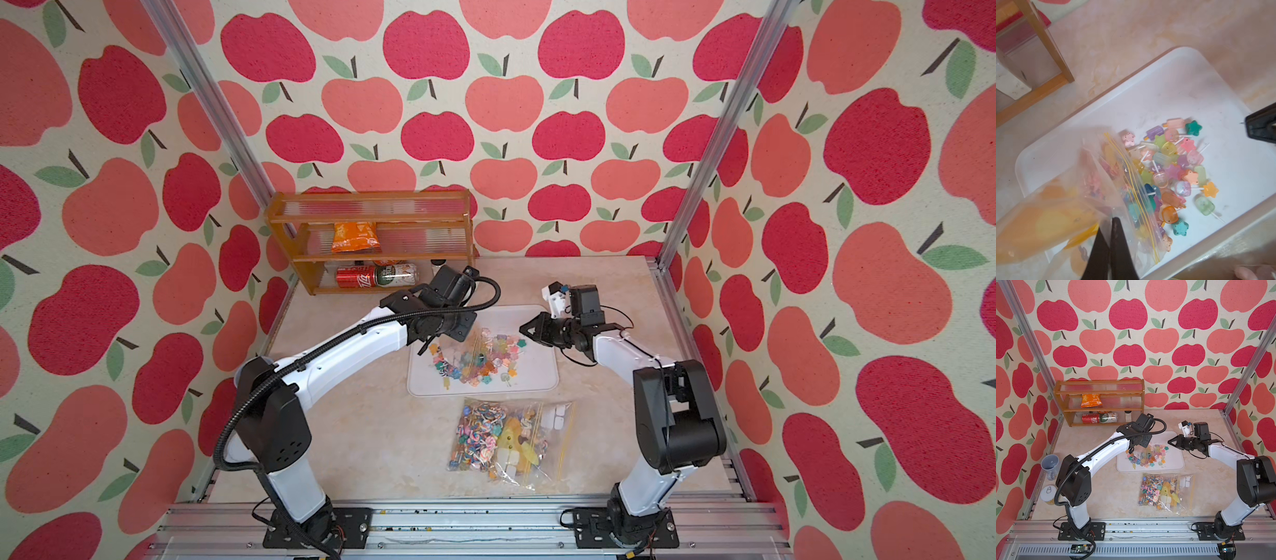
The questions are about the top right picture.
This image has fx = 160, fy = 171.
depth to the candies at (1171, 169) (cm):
27
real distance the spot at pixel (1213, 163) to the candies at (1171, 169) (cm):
6
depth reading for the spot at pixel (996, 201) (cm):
24
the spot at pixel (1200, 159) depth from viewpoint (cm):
27
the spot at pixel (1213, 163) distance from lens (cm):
27
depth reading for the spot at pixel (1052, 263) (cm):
23
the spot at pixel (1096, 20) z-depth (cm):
32
